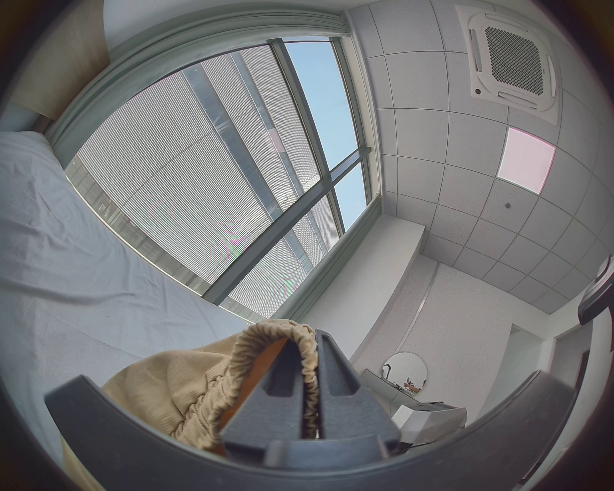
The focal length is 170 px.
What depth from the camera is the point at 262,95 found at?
97.6 cm

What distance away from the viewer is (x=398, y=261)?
2.12 meters

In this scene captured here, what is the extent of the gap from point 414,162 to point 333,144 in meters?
1.06

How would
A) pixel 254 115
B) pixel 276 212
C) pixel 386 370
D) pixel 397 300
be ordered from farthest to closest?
pixel 397 300 > pixel 386 370 > pixel 276 212 > pixel 254 115

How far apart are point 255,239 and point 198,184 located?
2.170 feet

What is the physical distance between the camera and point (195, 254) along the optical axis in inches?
42.76

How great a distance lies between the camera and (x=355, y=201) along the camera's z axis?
7.755 ft

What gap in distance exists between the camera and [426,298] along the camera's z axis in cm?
227.8

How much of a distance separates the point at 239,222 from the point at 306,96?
136.4 cm

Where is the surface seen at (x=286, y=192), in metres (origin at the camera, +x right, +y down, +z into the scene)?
(-0.192, -0.509, 1.509)

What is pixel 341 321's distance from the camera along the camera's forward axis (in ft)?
6.10

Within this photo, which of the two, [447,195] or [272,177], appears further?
[447,195]

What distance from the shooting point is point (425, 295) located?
2313mm

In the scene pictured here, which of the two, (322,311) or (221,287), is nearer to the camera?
(221,287)

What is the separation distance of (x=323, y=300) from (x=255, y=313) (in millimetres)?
904

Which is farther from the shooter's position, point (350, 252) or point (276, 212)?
point (350, 252)

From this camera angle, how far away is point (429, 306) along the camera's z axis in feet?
7.18

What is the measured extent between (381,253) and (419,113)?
6.076 feet

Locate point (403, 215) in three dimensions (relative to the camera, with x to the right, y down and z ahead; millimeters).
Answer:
(1608, -503, 2478)

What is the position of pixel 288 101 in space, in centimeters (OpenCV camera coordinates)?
(-15.4, -125.6, 114.5)

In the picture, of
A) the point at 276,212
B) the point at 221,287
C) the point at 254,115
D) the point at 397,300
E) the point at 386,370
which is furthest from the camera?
the point at 397,300

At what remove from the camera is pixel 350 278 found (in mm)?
2201

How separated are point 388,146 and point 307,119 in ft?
3.93
